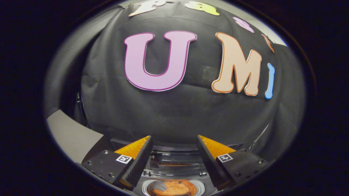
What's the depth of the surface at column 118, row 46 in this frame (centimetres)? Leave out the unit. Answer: 24.4
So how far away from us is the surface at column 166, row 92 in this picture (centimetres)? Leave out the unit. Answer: 31.8
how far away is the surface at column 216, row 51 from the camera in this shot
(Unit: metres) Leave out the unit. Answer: 0.263
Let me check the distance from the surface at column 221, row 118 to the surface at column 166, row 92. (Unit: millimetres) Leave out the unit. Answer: 271
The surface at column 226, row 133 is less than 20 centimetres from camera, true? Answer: No
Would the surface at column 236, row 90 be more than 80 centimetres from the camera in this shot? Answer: No
